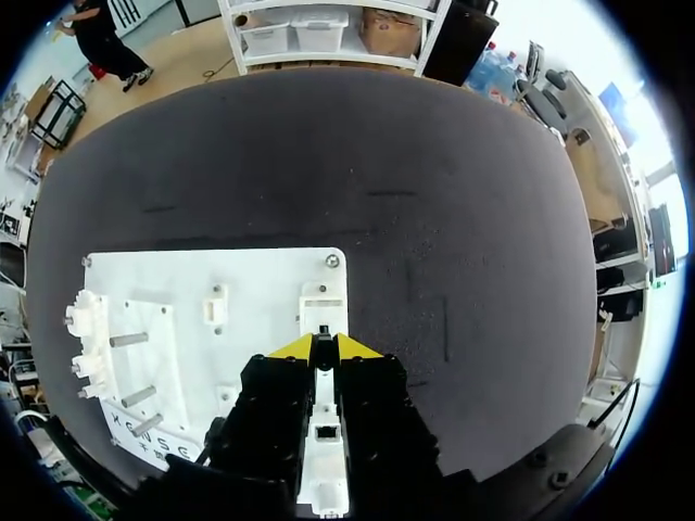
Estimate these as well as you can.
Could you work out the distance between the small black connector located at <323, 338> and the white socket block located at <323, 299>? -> 0.032 m.
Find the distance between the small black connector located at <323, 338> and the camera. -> 0.110 m.
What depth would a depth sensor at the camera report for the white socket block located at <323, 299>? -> 0.139 m.
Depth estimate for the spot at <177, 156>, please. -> 0.180 m.
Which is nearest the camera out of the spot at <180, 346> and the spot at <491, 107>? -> The spot at <180, 346>.
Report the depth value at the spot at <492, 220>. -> 0.186 m.
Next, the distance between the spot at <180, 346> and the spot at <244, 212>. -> 0.124 m.
